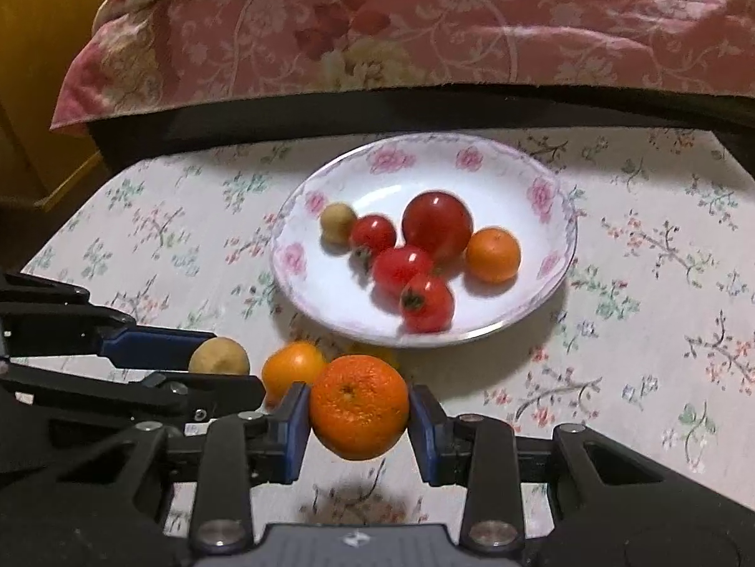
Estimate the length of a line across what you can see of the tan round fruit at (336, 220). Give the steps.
True span ≈ 3.0 cm
Edges: (329, 246), (342, 202)
Span in the image = √((342 − 329)² + (246 − 202)²) = 46 px
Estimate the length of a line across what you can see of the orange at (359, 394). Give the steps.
True span ≈ 3.4 cm
Edges: (359, 354), (359, 460)
Span in the image = 460 − 354 = 106 px
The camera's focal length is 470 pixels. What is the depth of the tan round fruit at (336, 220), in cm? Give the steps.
Distance from the camera = focal length × true span / span in the image = 470 × 3.0 / 46 = 30.7 cm
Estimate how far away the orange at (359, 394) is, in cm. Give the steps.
Distance from the camera = focal length × true span / span in the image = 470 × 3.4 / 106 = 15.1 cm
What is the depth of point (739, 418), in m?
0.17
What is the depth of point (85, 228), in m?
0.39
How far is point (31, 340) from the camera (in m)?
0.15
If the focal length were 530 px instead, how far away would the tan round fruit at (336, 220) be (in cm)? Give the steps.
Distance from the camera = focal length × true span / span in the image = 530 × 3.0 / 46 = 34.6 cm
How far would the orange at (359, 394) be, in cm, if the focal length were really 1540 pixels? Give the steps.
Distance from the camera = focal length × true span / span in the image = 1540 × 3.4 / 106 = 49.4 cm
